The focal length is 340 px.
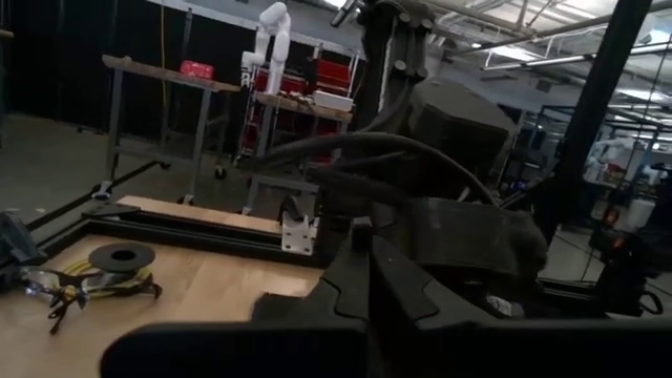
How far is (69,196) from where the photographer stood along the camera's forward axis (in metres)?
2.316

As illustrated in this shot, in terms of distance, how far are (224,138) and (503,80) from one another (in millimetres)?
4022

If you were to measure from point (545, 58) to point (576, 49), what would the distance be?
1.193 feet

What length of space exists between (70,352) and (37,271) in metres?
0.093

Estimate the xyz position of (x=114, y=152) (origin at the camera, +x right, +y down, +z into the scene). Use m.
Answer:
(-1.606, -0.283, 2.427)

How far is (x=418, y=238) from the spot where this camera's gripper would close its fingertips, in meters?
0.052

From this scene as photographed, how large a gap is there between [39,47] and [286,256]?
4.688 metres

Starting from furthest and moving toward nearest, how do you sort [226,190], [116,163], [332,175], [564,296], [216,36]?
[216,36] > [226,190] > [116,163] > [564,296] > [332,175]

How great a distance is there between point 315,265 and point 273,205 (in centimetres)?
250.6

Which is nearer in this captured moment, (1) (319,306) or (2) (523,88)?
(1) (319,306)

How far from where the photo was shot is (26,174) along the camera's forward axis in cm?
251.1

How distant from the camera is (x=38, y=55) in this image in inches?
142.98

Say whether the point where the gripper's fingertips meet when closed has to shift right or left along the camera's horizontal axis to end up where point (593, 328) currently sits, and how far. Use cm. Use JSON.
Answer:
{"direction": "right", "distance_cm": 1.7}

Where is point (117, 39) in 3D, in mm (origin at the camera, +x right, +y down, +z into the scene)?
(-2444, -1688, 3719)

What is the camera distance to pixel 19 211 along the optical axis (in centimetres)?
198.7

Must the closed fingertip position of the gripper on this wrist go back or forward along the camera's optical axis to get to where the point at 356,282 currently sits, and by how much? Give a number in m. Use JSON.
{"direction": "back", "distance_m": 0.037}

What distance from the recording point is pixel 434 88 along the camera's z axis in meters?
0.218

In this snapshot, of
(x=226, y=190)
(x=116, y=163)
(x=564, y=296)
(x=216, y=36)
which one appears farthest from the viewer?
(x=216, y=36)

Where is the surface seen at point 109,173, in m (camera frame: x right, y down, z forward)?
(-1.684, -0.135, 2.486)

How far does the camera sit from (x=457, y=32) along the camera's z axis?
4800 millimetres

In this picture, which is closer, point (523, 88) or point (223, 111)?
point (223, 111)

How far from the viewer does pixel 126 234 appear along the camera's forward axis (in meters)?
0.497

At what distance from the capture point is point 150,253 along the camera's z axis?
0.417 metres

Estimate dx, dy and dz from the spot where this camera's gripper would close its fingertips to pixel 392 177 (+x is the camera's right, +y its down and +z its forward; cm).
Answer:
(2.3, -2.8, 10.0)

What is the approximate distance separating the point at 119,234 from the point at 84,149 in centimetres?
372.0

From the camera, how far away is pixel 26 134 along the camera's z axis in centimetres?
342.2

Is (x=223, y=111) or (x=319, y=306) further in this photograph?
(x=223, y=111)
